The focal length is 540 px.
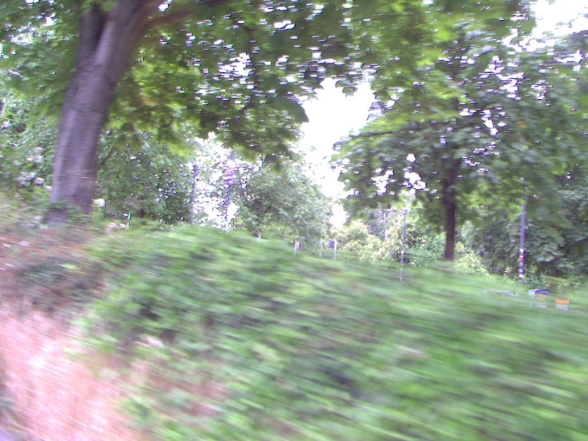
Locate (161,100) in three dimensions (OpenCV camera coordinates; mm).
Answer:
(-2035, -1783, 8475)

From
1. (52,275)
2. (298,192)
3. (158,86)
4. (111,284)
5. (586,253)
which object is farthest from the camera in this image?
(298,192)

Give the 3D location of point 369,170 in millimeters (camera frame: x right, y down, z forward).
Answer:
(1475, -936, 10338)

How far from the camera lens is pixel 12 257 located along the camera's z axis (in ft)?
12.4

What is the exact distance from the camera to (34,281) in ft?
11.8

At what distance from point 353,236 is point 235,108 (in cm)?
4909

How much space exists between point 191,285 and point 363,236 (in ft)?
182

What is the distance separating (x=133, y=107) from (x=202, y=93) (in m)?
1.46

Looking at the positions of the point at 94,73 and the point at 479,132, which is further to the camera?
the point at 479,132

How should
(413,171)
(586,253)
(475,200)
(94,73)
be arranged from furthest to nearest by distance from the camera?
1. (586,253)
2. (475,200)
3. (413,171)
4. (94,73)

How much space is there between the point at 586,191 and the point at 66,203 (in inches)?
766

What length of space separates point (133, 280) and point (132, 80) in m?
5.31

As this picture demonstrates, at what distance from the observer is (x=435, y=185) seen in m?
11.9

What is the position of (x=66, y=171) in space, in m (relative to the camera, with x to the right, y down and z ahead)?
(-2.22, -0.46, 5.43)

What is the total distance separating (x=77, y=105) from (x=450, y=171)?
7.34 meters

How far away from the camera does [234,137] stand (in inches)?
323

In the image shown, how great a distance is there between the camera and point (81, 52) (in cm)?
564

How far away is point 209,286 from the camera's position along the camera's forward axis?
2.77 metres

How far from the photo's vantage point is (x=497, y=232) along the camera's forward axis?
73.2ft

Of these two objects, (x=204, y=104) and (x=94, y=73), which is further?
(x=204, y=104)

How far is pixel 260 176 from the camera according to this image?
21.6 m

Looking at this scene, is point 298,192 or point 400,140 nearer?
point 400,140

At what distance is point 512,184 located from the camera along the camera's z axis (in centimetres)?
991
